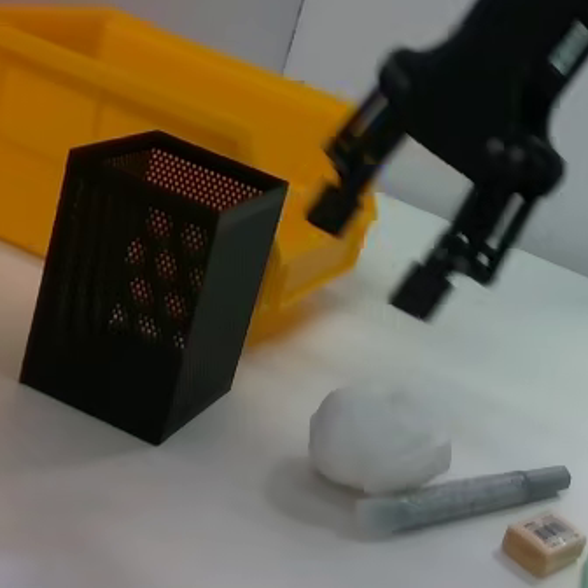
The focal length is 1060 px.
### On the image's horizontal axis, does the big yellow bin located at (60,79) fall left or right of the tall square black pen holder located at (165,228)?
[A] right
[B] left
B

### So the gripper opens to 20 cm. Is the tall square black pen holder located at (165,228) too wide for it?
[A] No
[B] Yes
A

### To get the big yellow bin located at (60,79) onto the tall square black pen holder located at (165,228), is the required image direction down or up?
[A] up
[B] down
B

